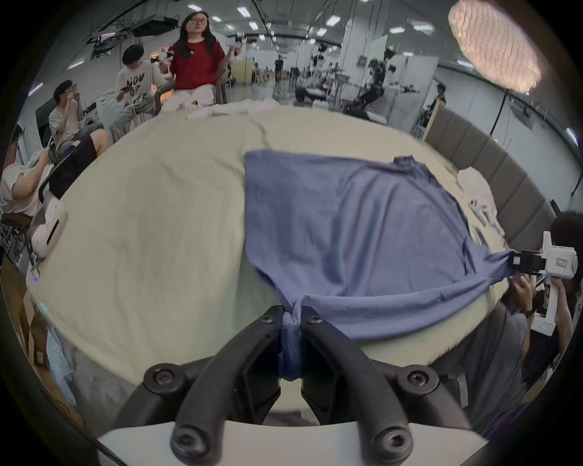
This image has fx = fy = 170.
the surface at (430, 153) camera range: 75.5 cm
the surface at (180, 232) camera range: 22.4 cm
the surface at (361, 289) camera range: 20.4 cm
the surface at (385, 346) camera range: 15.3 cm
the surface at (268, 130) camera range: 48.8 cm
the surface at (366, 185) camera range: 36.3 cm
